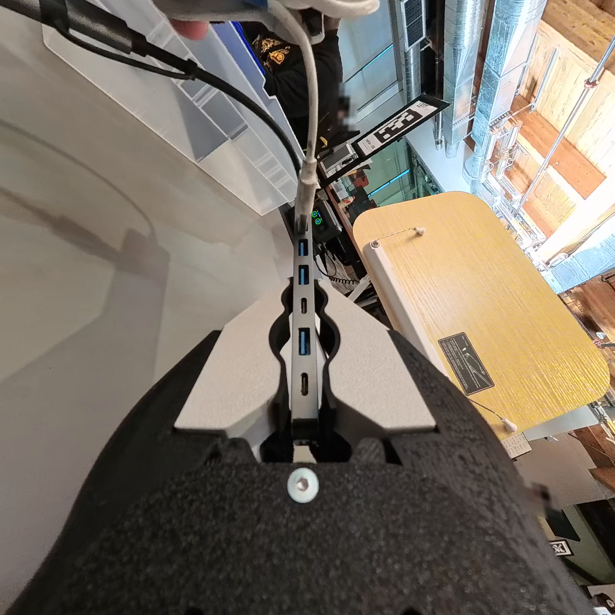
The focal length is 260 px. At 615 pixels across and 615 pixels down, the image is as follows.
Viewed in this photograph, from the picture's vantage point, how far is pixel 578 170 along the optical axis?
10.490 feet

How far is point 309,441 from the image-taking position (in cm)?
8.8

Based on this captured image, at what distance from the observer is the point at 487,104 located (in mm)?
3342

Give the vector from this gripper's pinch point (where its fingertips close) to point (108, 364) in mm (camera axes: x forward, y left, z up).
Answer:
(-28, 95, -43)

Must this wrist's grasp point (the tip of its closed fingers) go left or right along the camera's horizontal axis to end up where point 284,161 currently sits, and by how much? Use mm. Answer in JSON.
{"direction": "left", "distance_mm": 28}

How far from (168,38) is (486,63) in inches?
174.93

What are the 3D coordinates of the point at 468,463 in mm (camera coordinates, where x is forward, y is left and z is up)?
(57, -35, -34)

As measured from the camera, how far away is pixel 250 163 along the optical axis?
31.5 centimetres

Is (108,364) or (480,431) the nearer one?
(480,431)

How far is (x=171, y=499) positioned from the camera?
0.156ft

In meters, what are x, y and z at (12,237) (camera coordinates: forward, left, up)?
(0.113, 0.130, 0.031)

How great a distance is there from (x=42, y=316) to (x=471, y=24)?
4760 mm

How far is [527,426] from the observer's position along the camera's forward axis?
28.9 cm

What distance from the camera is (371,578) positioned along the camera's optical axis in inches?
1.54

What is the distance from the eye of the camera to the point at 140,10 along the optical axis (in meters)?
0.176

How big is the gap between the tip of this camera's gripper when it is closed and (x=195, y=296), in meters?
0.097

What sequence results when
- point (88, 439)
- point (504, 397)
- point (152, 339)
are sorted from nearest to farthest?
point (88, 439) → point (152, 339) → point (504, 397)

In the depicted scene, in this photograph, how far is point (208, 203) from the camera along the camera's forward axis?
28.3cm

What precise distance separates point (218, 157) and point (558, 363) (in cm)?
47.9

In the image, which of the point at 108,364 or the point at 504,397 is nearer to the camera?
the point at 108,364

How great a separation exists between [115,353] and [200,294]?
0.083m

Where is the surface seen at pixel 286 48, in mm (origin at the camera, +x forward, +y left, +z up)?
(967, 79, 970)

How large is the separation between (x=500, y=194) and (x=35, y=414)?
18.566 feet

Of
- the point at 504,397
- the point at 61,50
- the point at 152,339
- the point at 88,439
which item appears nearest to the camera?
the point at 88,439

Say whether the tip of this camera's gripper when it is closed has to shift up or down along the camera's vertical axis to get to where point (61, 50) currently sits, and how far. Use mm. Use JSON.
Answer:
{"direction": "up", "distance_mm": 168}

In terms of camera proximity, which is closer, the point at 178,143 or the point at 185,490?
the point at 185,490

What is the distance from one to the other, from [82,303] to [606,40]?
420.1cm
